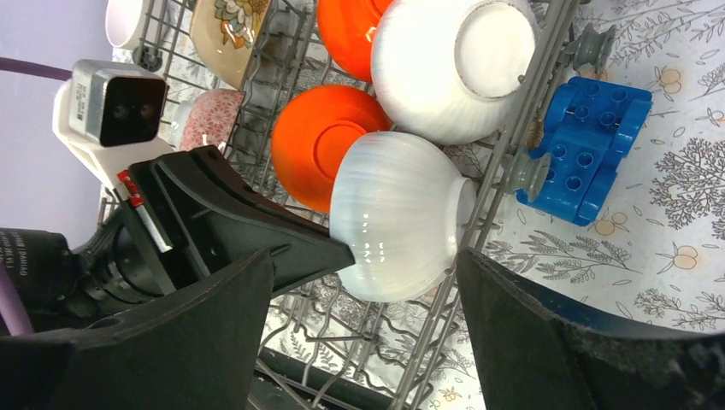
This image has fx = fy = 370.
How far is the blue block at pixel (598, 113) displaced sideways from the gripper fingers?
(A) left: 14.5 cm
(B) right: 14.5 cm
B
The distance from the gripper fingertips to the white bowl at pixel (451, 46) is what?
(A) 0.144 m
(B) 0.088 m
A
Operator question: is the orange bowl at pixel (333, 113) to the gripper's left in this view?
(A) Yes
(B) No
A
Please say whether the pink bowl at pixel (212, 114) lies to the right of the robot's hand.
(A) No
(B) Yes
A
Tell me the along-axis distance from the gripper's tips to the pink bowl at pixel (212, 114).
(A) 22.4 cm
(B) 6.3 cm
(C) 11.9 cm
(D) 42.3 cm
A
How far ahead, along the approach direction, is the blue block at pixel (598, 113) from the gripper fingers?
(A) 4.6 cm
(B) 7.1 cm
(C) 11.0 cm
C
